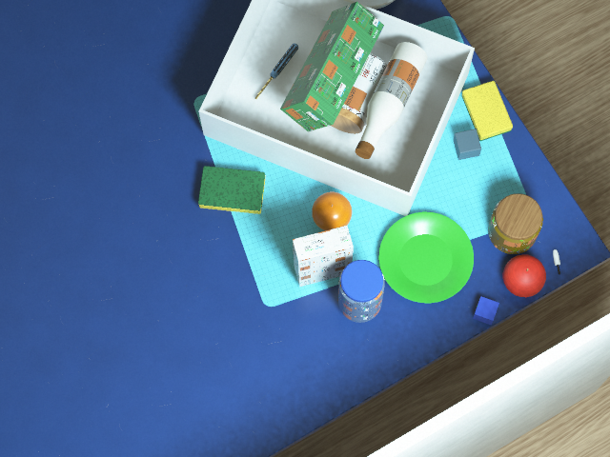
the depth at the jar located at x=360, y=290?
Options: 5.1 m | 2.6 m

2.6 m

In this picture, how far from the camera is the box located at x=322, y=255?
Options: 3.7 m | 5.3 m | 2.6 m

2.6 m

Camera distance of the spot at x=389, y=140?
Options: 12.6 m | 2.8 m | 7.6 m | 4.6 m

2.8 m

